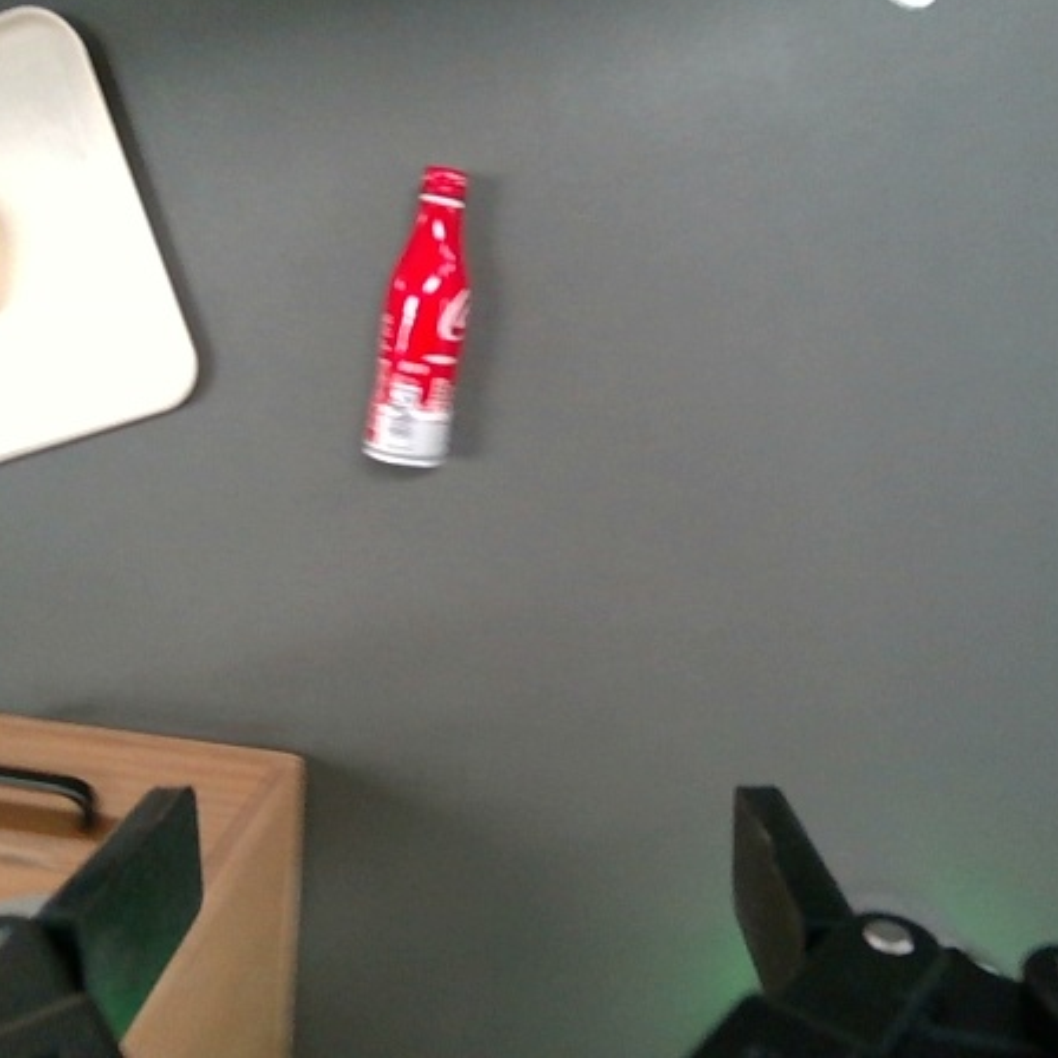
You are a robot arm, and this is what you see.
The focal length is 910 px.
Q1. 30mm: is the bottle seen at column 421, row 336 wider than that?
[A] No
[B] Yes
A1. B

Q2. What is the true length of the bottle seen at column 421, row 336, not its size in pixels?
[A] 28mm
[B] 53mm
[C] 187mm
[D] 99mm
A2. C

Q3. what's the real distance the tray seen at column 74, row 348 to the bottle seen at column 421, row 336
[A] 247mm
[B] 356mm
A3. A

